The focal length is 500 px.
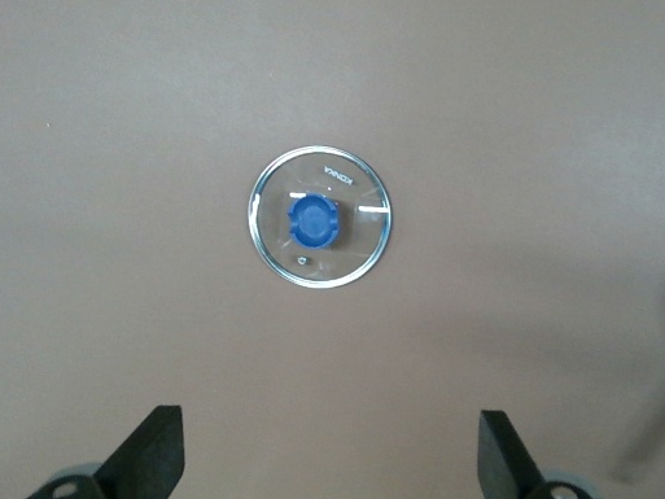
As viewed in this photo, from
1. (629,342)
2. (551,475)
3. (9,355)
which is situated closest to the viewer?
(629,342)

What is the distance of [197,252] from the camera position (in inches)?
25.36

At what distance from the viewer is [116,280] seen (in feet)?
2.181

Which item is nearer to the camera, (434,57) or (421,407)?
(434,57)

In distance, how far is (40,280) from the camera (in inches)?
26.69

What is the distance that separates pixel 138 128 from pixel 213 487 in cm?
48.6

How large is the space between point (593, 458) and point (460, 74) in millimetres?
507

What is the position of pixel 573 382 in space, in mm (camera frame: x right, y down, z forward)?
(301, 167, 608)

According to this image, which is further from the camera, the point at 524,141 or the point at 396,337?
the point at 396,337

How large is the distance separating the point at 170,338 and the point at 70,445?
221mm

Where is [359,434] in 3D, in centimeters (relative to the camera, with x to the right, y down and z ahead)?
(3.6, 24.3, 65.6)

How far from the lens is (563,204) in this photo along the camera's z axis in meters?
0.576

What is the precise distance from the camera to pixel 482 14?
0.556 m

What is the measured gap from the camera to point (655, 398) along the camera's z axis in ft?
1.959

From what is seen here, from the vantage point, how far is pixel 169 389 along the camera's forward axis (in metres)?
0.681

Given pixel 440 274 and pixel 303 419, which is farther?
pixel 303 419

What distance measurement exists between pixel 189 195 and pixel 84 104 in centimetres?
16.9

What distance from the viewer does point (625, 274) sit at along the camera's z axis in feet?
1.900

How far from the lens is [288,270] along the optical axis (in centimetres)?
63.2

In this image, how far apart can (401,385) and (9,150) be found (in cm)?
57.8

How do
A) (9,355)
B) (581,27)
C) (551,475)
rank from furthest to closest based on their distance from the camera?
(9,355) → (551,475) → (581,27)

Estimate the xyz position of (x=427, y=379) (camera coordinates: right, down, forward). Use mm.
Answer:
(121, 165, 632)

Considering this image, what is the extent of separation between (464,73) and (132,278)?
0.483m
